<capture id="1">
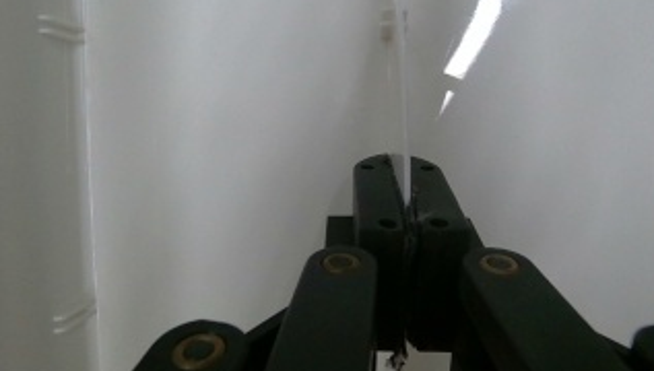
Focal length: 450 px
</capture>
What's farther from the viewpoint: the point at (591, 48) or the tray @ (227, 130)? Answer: the tray @ (227, 130)
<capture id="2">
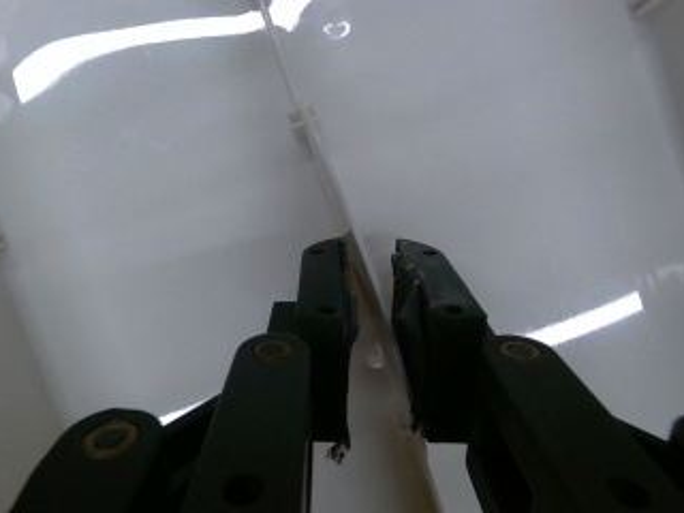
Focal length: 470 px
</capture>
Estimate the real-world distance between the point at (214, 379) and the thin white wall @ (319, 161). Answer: roughly 97 millimeters
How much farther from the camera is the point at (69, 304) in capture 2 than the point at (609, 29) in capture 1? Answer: 40 millimeters
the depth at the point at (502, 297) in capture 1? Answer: roughly 65 millimeters
